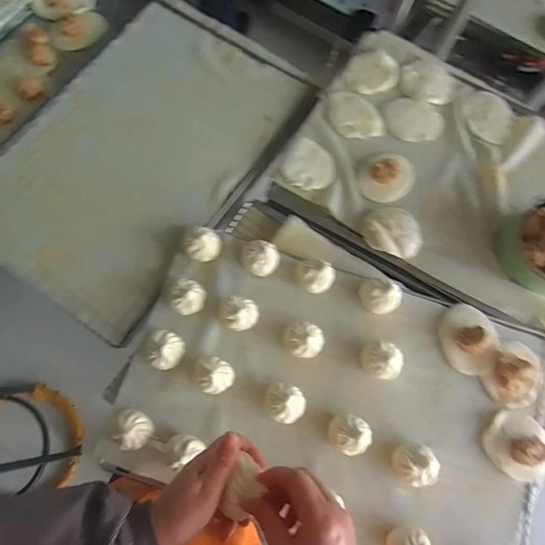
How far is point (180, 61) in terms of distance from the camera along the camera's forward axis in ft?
2.543

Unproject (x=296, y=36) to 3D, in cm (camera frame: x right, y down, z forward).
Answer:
(9.6, -103.3, 189.9)

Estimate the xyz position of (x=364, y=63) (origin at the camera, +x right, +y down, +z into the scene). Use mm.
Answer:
(163, -376, 791)

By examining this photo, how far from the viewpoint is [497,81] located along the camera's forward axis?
1.633 m

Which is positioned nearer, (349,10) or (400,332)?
(400,332)

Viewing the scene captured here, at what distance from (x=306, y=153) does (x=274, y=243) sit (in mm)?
181

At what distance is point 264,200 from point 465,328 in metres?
0.386

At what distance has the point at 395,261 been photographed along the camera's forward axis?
0.691 m

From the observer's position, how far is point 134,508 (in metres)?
0.311

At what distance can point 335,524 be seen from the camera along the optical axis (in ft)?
1.011

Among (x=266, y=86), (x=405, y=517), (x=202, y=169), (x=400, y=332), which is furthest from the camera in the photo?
(x=266, y=86)

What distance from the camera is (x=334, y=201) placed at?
0.703 m

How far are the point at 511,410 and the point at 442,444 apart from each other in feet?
0.393

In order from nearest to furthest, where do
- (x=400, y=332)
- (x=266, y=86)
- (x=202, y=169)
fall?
(x=400, y=332), (x=202, y=169), (x=266, y=86)

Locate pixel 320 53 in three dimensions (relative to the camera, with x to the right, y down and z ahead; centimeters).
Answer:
(19.9, -95.3, 189.4)

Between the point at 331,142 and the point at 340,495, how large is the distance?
57.4cm

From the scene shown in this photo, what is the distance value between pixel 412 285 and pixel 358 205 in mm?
160

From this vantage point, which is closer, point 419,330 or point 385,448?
point 385,448

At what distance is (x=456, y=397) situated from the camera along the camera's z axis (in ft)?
1.986

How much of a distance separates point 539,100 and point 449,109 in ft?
2.522

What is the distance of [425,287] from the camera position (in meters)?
0.677

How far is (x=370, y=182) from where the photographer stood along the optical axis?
72.2 cm

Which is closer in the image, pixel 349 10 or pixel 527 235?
pixel 527 235
